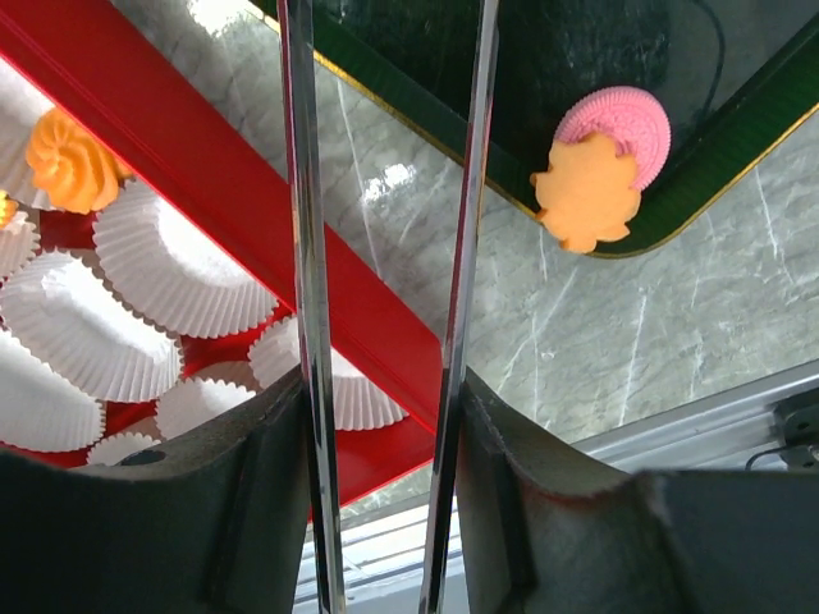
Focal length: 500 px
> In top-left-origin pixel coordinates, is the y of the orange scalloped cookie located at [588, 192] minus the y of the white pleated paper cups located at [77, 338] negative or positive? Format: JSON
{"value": "negative"}
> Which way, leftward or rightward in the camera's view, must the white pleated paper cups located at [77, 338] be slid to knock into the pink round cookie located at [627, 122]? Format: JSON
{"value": "rightward"}
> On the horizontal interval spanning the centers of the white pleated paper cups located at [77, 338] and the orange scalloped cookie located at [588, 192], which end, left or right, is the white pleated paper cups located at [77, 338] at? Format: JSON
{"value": "left"}
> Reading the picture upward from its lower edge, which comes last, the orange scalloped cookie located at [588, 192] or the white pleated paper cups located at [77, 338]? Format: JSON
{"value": "the orange scalloped cookie"}
